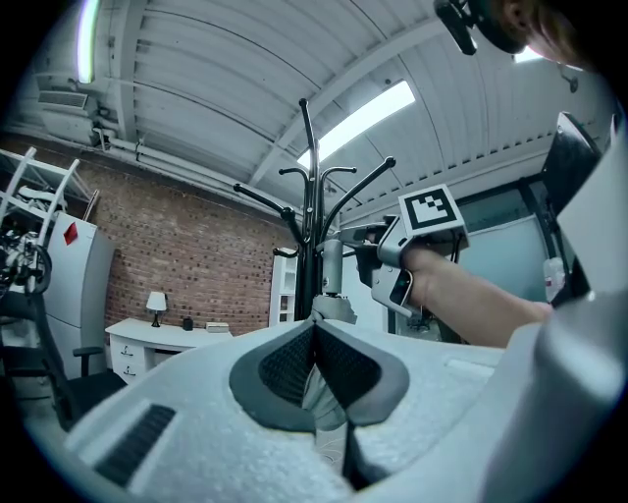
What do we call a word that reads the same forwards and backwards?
It is called a palindrome, such as "level".
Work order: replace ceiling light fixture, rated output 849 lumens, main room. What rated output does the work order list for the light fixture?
849 lumens
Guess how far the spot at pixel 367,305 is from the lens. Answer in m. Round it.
2.3
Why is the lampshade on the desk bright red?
The lampshade isn't red; it is white.
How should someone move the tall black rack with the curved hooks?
Hold it upright by its central pole and keep the hooks clear of people and the ceiling lights.
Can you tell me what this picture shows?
It is a fisheye view from a gripper in a workshop-like room, with a black coat rack ahead, a person's arm holding a device with a square marker, and a desk against a brick wall.
